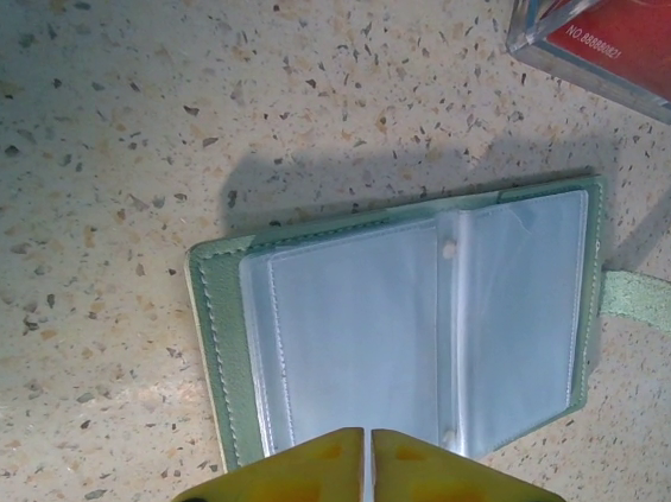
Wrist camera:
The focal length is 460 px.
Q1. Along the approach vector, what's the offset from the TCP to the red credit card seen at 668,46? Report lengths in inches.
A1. 4 inches

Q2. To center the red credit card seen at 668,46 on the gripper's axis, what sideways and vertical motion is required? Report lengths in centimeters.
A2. Right: 10 centimeters / up: 7 centimeters

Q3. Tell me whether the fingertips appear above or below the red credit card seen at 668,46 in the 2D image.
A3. Below

